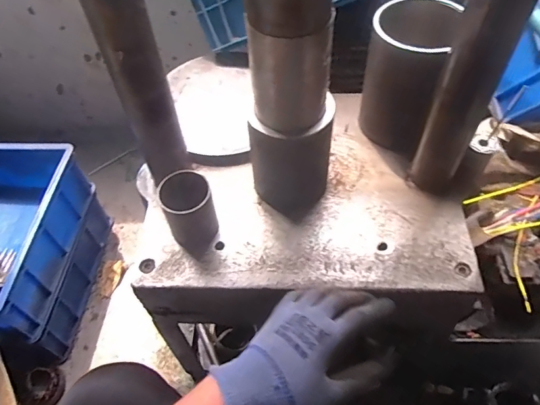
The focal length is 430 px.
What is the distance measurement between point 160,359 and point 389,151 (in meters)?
0.650

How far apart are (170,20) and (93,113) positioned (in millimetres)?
455

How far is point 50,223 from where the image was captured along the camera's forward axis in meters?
0.885

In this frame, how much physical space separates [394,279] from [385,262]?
2.7 cm

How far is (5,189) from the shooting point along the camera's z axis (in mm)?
1015

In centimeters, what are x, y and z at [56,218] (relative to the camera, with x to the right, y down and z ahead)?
(-45.0, 3.3, 90.1)

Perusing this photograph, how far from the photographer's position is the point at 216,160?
0.690 m

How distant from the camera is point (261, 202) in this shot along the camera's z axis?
642 millimetres

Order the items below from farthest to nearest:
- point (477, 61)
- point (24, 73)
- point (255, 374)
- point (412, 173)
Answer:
point (24, 73) → point (412, 173) → point (477, 61) → point (255, 374)

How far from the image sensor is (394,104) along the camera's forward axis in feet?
2.091

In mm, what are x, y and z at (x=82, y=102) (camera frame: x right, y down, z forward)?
(-577, -309, 1310)

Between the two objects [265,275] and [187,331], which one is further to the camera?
[187,331]

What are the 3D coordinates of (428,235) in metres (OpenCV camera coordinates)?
(0.217, 0.044, 0.599)

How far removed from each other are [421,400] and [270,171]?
0.557m

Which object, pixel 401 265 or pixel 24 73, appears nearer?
pixel 401 265

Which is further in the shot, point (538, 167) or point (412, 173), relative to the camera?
point (538, 167)

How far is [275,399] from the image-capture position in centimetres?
39.3

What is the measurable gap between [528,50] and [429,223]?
0.394 meters

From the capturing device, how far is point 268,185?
0.617 m

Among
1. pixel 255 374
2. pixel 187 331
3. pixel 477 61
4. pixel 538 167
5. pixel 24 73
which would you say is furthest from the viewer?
pixel 24 73

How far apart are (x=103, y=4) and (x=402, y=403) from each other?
2.730 feet

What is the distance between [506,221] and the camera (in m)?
0.679

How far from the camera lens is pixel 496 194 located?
75.4 cm
